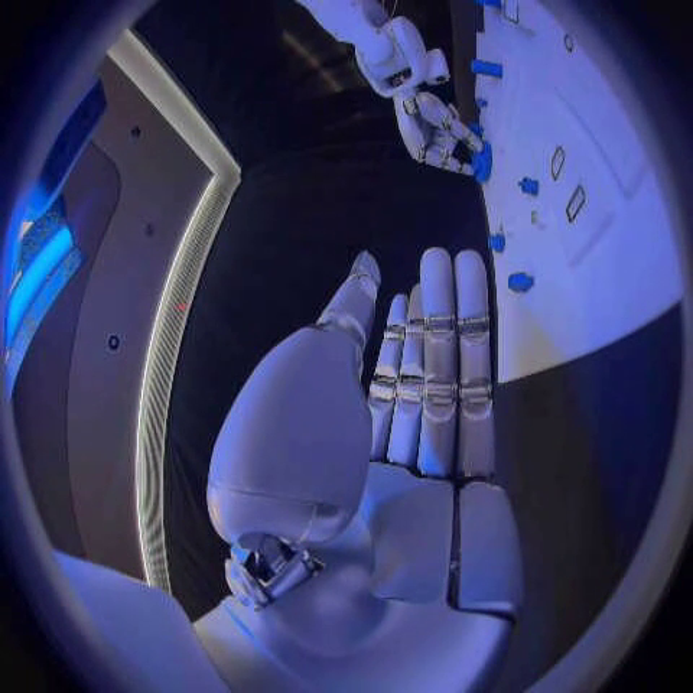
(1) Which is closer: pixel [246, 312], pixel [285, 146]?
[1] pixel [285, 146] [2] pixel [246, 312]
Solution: 2
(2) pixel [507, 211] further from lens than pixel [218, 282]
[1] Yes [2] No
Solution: 2
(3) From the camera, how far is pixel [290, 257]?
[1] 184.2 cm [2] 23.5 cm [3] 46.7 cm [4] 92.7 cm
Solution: 4
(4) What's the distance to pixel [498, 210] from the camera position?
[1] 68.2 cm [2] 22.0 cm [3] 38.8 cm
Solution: 2
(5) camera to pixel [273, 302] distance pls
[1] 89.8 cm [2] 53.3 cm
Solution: 1
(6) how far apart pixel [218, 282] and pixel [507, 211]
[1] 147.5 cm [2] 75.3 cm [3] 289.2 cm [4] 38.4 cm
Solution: 1
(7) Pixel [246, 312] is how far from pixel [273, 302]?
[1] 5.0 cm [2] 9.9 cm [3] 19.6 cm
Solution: 3
